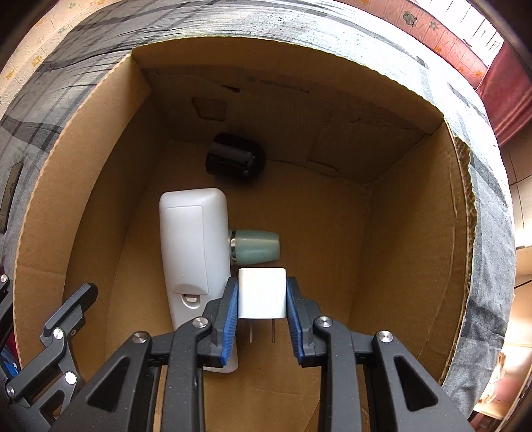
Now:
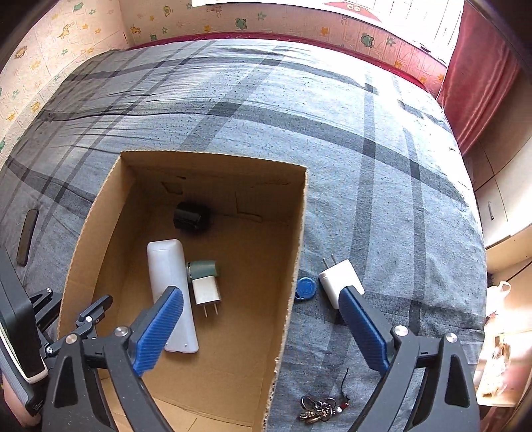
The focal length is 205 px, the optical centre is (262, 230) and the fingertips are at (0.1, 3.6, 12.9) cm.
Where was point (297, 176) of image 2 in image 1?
[428, 122]
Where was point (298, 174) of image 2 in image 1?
[430, 120]
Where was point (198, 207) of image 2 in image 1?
[247, 143]
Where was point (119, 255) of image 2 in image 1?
[110, 218]
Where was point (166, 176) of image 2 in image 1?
[205, 88]
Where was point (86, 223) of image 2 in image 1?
[51, 156]
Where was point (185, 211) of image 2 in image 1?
[227, 146]
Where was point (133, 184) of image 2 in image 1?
[145, 101]
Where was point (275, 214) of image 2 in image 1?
[362, 170]
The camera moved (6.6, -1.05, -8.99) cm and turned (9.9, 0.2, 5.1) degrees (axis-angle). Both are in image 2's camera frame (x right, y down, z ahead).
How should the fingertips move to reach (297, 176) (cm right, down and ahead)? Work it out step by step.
In image 1: (428, 122)
Lens distortion: too large to triangulate
Depth by eye ≈ 18.4 cm
Right of the camera ≈ 3.2 cm
Down from the camera ≈ -5.0 cm
Offset = (right, down, depth) − fingertips = (3.2, -5.0, 18.4) − (0.1, 3.6, 12.9) = (3.1, -8.6, 5.5) cm
Between the fingers? no
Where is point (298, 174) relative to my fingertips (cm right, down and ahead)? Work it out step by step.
In image 1: (430, 120)
Lens distortion: too large to triangulate
Depth by eye ≈ 18.2 cm
Right of the camera ≈ 3.3 cm
Down from the camera ≈ -5.1 cm
Offset = (right, down, depth) − fingertips = (3.3, -5.1, 18.2) − (0.1, 3.6, 12.9) = (3.2, -8.7, 5.3) cm
Between the fingers? no
